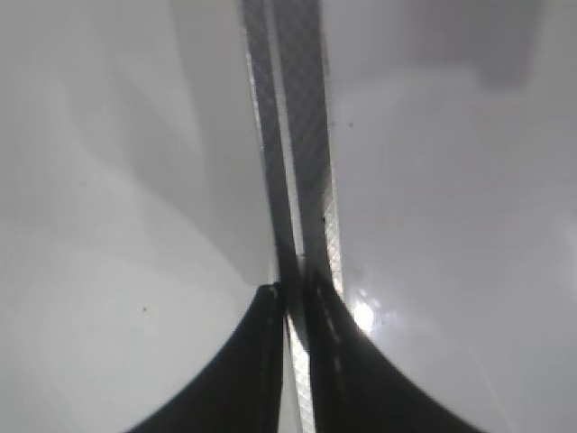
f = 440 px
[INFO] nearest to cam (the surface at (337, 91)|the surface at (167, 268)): The surface at (337, 91).
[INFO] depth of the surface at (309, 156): 0.12 meters.
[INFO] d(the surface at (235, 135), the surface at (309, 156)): 0.02 meters.
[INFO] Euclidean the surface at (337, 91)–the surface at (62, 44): 0.07 meters.
